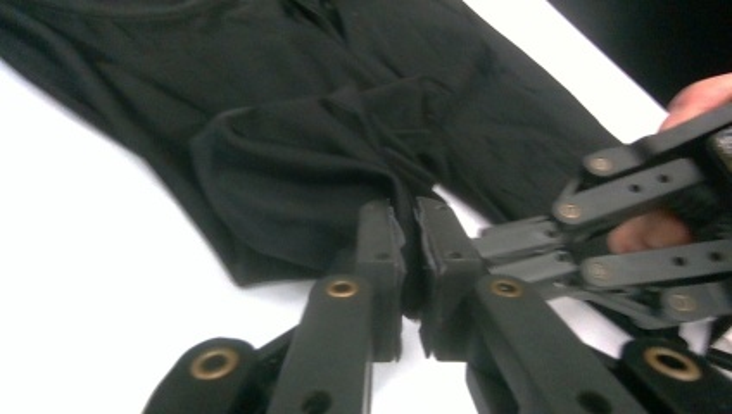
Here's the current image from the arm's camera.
Prompt: The spot at pixel (270, 118) is how far from the camera, in cm? Answer in JSON.
Response: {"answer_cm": 16.1}

Prompt: More than 30 centimeters between the camera and the spot at pixel (137, 69)? Answer in JSON.
Response: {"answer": false}

Prompt: Which of these is closer to the viewer: the spot at pixel (403, 351) or the spot at pixel (522, 294)? Answer in JSON.
Response: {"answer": "spot at pixel (522, 294)"}

Prompt: Can you tell if the spot at pixel (344, 214) is more than 9 centimeters away from the camera? Answer in JSON.
Response: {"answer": true}

Prompt: what depth is the spot at pixel (21, 42) at
Give it in cm. Answer in JSON.
Response: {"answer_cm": 16.4}

Prompt: Is the separation between the spot at pixel (268, 73) and the camera under 43 centimeters? Answer in JSON.
Response: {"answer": true}

